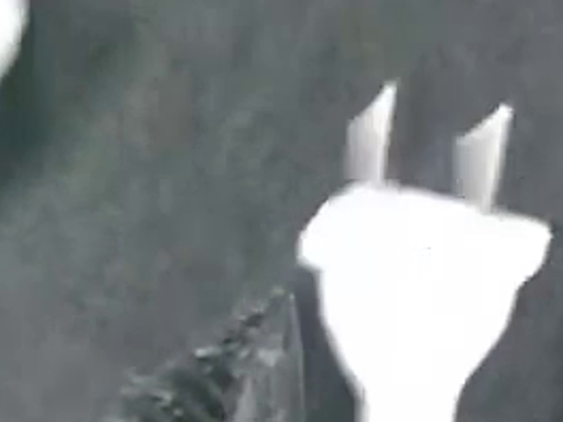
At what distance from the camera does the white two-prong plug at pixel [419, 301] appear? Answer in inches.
4.3
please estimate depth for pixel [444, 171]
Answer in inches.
4.6
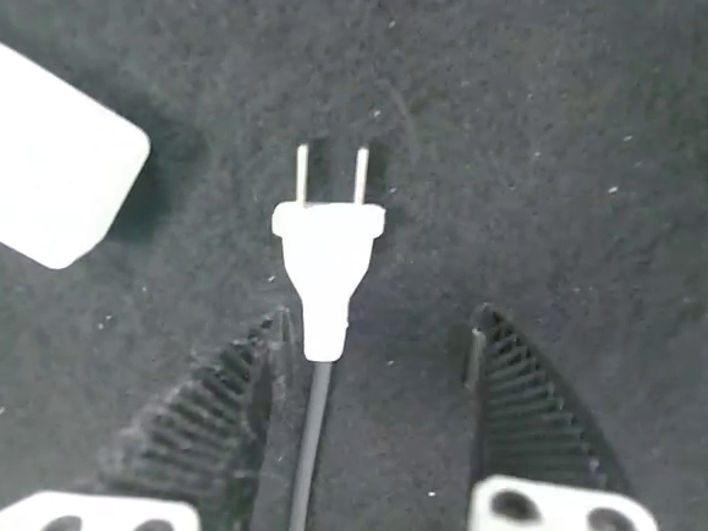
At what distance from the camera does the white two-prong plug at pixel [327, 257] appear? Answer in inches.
4.7
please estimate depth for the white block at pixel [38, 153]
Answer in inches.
4.1
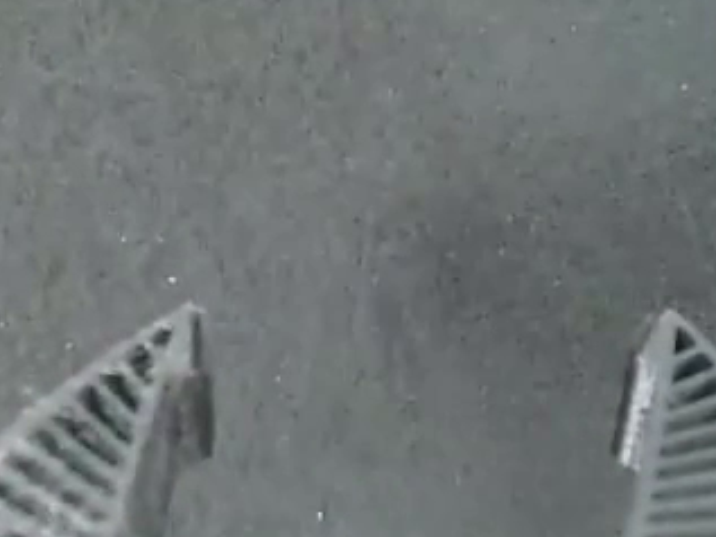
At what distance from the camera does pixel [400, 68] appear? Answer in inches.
7.5
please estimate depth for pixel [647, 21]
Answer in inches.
7.4
